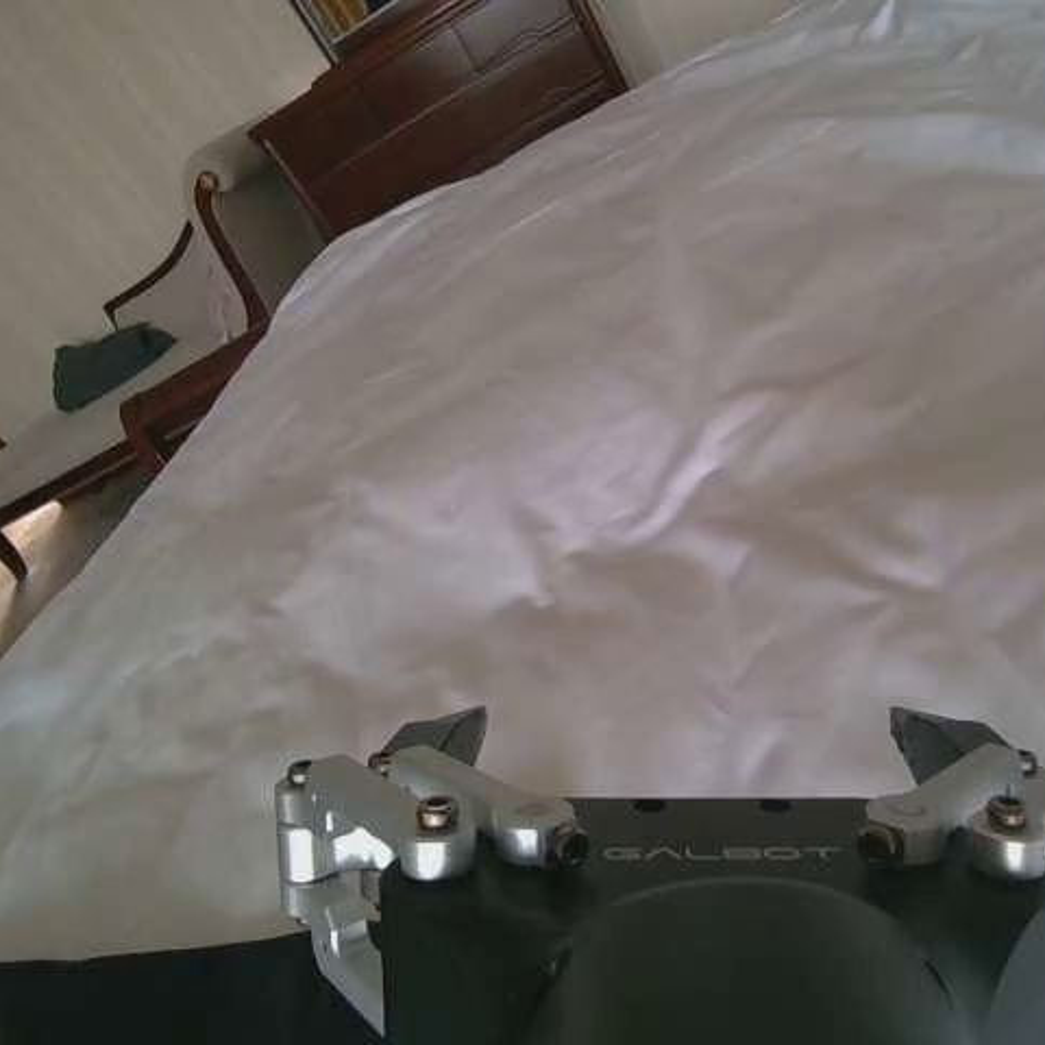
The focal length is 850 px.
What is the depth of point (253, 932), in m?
0.343
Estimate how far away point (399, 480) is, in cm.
59.4
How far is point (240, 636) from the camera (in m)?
0.536
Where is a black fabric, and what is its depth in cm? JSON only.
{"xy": [90, 369], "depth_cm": 330.3}
